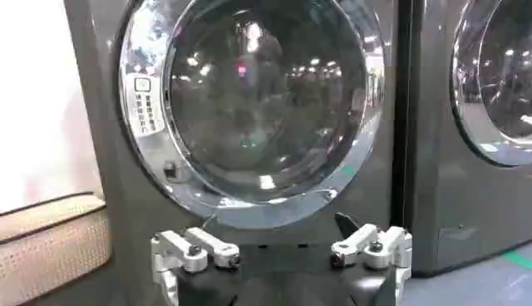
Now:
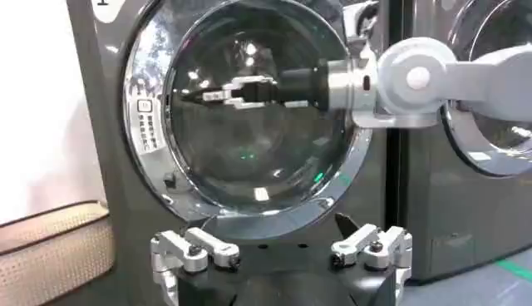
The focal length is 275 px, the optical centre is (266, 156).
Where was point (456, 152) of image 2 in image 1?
[466, 142]
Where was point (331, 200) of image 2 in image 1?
[334, 192]
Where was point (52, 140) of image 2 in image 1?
[47, 129]
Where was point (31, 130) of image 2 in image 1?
[24, 119]
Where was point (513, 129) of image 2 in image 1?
[522, 118]
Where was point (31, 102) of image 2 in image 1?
[23, 90]
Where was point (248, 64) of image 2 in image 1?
[250, 48]
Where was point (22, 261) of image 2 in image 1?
[15, 253]
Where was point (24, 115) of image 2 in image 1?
[17, 103]
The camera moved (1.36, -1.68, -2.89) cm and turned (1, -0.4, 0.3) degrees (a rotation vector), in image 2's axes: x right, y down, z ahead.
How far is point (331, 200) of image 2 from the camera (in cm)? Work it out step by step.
Same point in image 1: (334, 192)
Lens distortion: small
With the camera's turn undone = (334, 192) rotated by (-1, 0.4, -0.3) degrees = (336, 197)
Disparity in x = 336 − 331 = 5 px, too small to triangulate
Depth by eye ≈ 68.1 cm
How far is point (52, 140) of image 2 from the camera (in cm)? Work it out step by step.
Same point in image 1: (47, 129)
Lens distortion: small
With the camera's turn undone = (47, 129) rotated by (-1, 0.4, -0.3) degrees = (50, 135)
Disparity in y = 135 − 140 = -5 px, too small to triangulate
Depth by eye ≈ 126.0 cm
